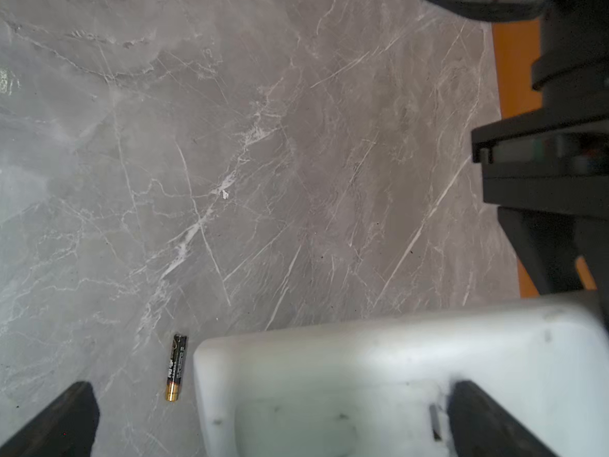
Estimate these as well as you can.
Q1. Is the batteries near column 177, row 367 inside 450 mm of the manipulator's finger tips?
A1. Yes.

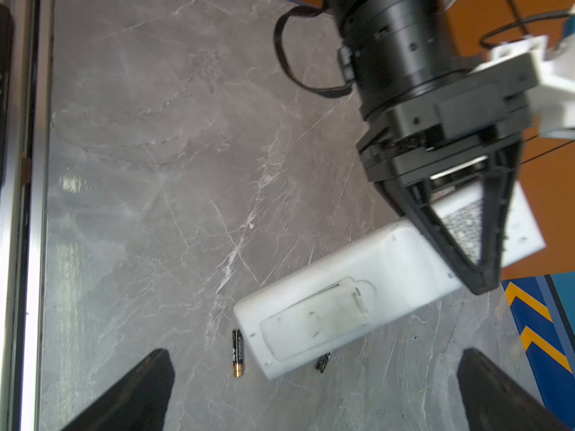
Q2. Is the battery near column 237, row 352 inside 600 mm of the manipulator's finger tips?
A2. Yes.

